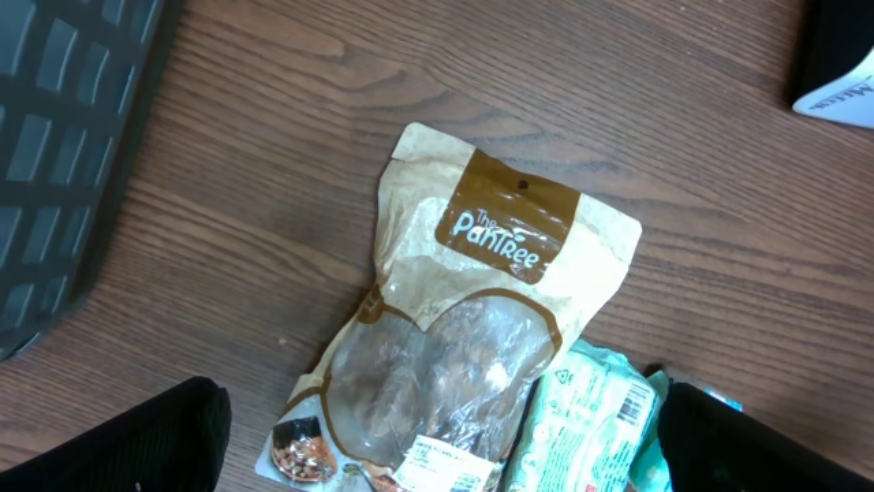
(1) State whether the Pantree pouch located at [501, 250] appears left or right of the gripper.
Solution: right
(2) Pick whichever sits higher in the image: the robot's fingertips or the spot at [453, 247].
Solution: the spot at [453, 247]
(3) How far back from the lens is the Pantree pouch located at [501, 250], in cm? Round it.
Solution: 25 centimeters
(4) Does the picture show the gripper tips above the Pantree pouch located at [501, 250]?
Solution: no
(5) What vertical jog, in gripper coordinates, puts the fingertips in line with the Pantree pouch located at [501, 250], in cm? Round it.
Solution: 4 centimeters down
